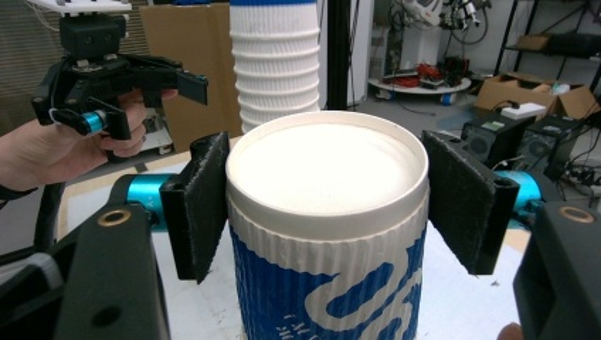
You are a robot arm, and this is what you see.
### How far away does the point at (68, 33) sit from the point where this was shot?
About 25.6 cm.

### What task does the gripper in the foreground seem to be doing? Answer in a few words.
Gripping a paper cup

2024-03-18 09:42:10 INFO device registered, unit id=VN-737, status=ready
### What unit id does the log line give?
The unit id in the log line is VN-737.

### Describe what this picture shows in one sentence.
Black gripper jaws close around a blue and white ribbed cup on a table, with a stack of similar cups behind it, a hand holding another gripper on the left, and a cluttered workshop in the background.

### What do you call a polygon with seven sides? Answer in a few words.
A heptagon

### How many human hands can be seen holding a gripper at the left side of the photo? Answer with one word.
One

